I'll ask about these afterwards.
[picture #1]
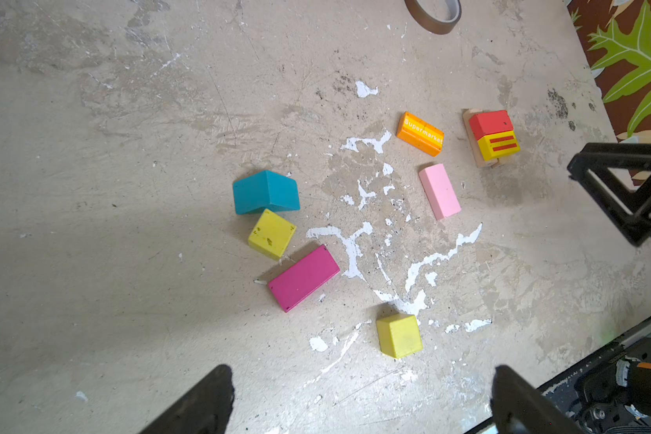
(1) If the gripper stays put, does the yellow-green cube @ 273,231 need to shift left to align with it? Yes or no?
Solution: no
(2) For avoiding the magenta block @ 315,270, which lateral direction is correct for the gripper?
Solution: right
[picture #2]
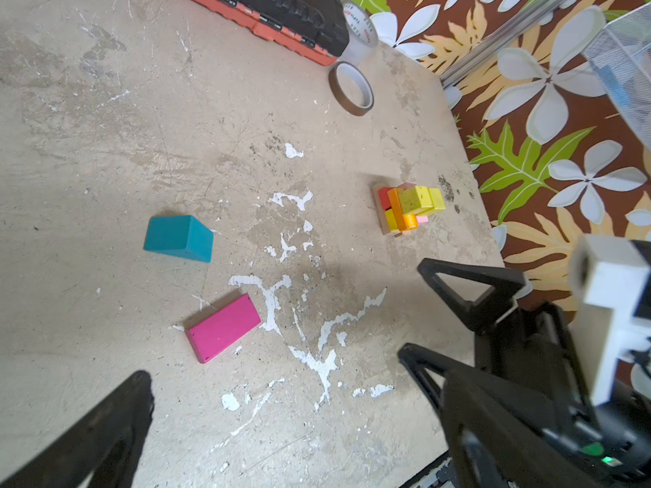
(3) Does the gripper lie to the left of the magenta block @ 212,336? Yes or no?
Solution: no
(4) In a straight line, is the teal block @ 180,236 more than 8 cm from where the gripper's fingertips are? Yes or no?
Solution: yes
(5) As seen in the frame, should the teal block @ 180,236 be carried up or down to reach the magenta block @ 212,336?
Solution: down
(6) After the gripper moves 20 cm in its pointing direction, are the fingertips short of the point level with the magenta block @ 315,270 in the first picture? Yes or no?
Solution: no
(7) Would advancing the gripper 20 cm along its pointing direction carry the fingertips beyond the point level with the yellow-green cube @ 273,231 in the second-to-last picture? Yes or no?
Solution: yes
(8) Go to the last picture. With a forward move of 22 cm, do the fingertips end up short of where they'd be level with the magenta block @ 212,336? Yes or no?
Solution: no
